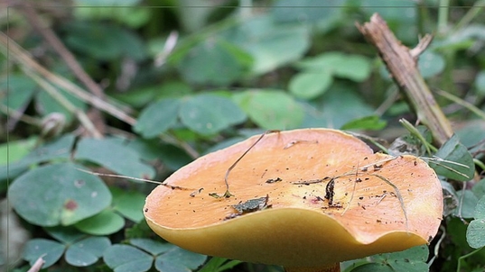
At its longest, the small round leaf seen at (58, 194) measures roughly 1.4 inches.
Measured from the camera, the wooden stick seen at (408, 75) is 12.2 inches away.
In camera coordinates, the small round leaf seen at (58, 194) has a depth of 12.4 inches.
